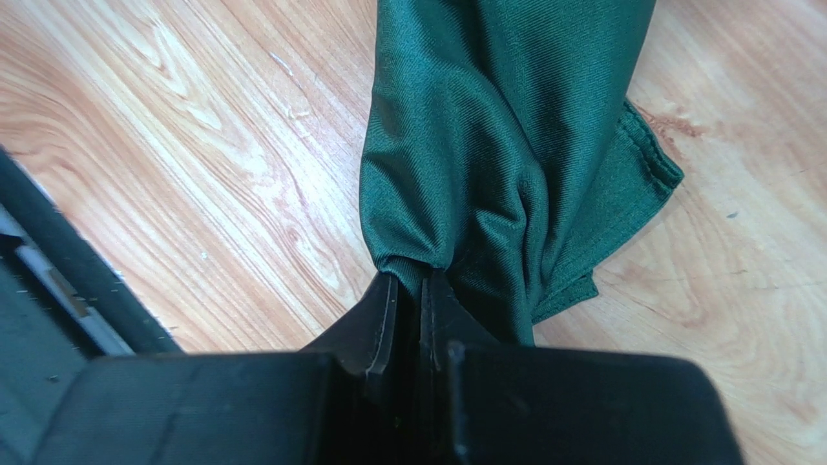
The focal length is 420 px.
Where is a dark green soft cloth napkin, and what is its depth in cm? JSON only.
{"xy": [521, 173], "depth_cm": 12.8}
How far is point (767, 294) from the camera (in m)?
0.14
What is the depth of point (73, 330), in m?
0.19
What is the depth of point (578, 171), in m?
0.13
